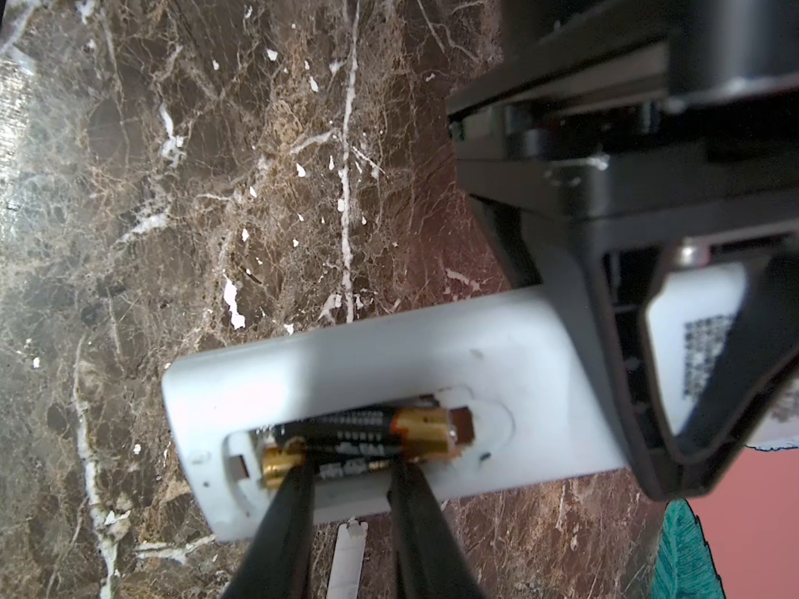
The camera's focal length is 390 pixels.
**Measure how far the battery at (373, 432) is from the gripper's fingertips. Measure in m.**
0.015 metres

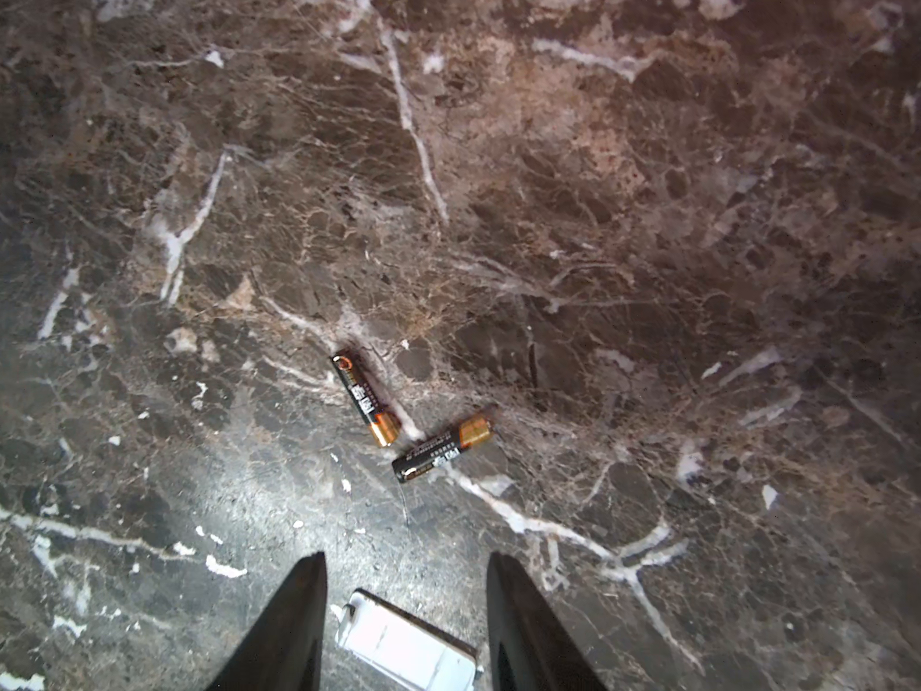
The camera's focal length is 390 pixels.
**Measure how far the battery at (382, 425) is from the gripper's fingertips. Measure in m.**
0.075 metres

